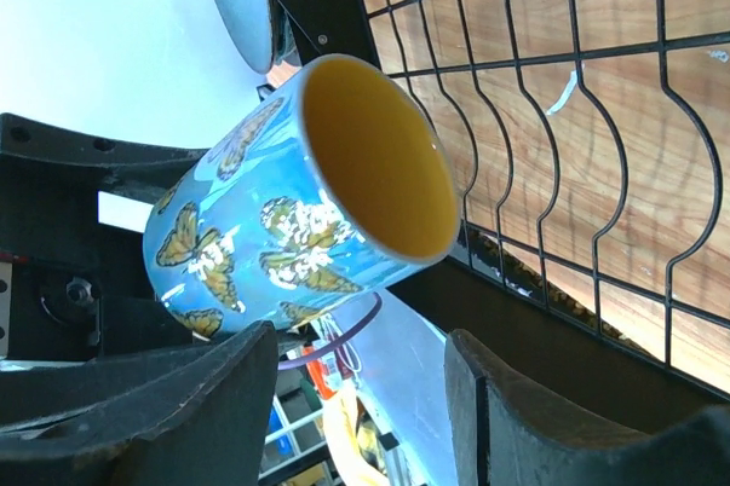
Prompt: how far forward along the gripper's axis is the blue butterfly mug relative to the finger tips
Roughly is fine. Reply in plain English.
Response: About 4 cm, forward only.

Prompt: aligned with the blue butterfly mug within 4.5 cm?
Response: yep

